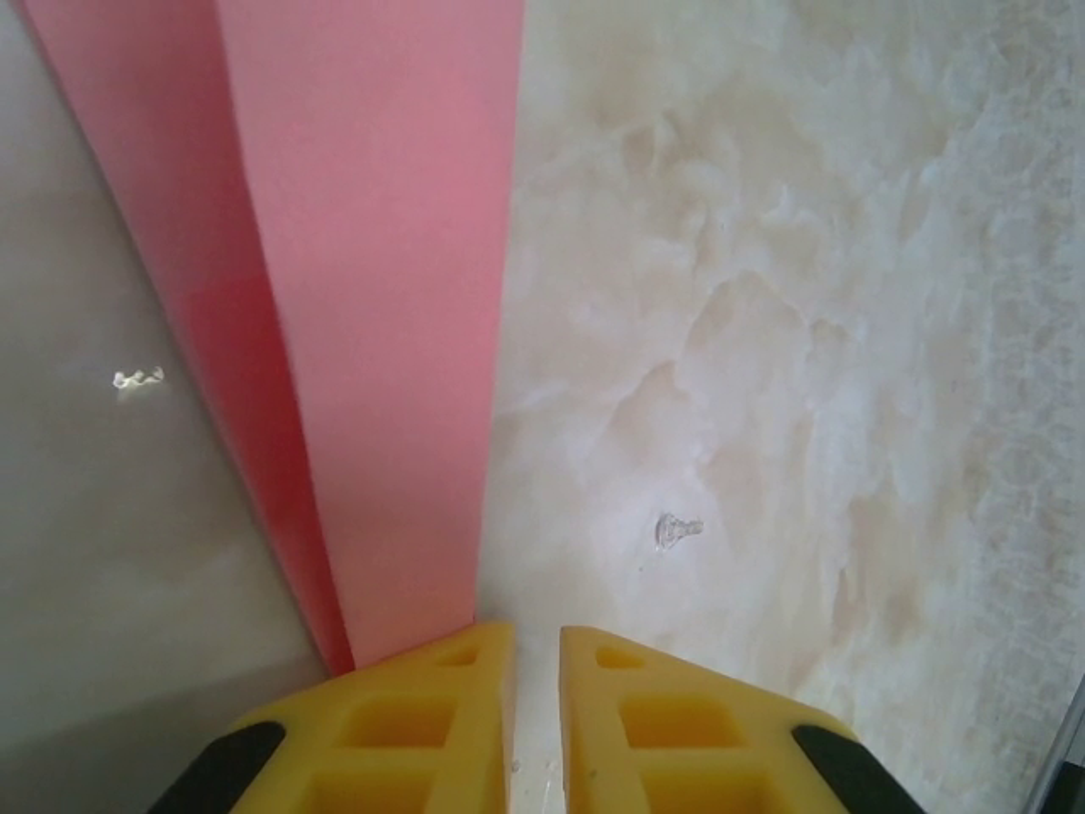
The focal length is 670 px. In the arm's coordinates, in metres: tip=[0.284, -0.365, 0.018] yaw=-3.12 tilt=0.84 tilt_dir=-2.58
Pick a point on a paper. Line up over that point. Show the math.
Paper: at (383, 307)
Where the gripper would land: (506, 642)
Offset right in the picture ≈ -0.025 m
Offset up in the picture ≈ 0.047 m
Picture right, in the arm's axes = (cos(yaw), sin(yaw)) = (cos(-3.12), sin(-3.12)) = (-1.000, -0.022)
Picture up, in the arm's axes = (-sin(yaw), cos(yaw)) = (0.022, -1.000)
Move = offset right × picture right + offset up × picture up = -0.025 × (-1.000, -0.022) + 0.047 × (0.022, -1.000) = (0.026, -0.046) m
Goal = tip + move = (0.284, -0.365) + (0.026, -0.046) = (0.310, -0.411) m
Distance to move = √(0.026² + (-0.046)²) = 0.053 m
Lined up before moving (within 0.02 m)? 0.053 ≥ 0.02, so no
